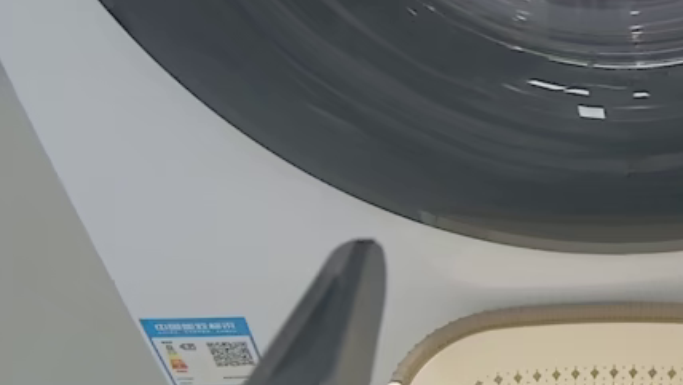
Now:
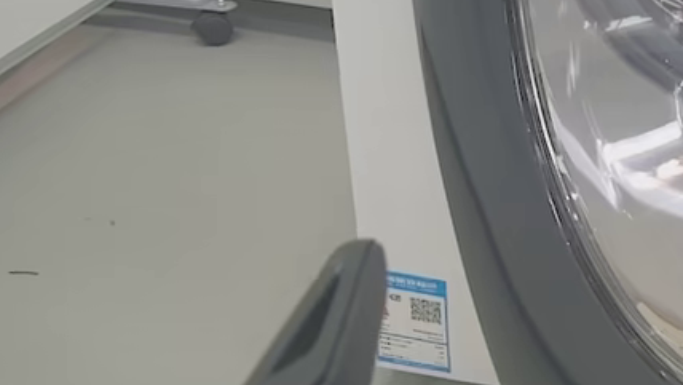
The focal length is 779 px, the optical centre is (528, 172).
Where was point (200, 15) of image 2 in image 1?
out of view
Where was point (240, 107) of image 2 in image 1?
out of view
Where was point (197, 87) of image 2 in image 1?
out of view
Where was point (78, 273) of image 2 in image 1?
out of view
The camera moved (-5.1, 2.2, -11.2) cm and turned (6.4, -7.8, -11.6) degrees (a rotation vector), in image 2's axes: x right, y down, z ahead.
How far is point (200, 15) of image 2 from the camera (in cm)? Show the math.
Match in image 1: out of view, so can't triangulate
Depth by eye ≈ 97.4 cm
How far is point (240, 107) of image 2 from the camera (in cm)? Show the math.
Match in image 1: out of view, so can't triangulate
Depth by eye ≈ 85.9 cm
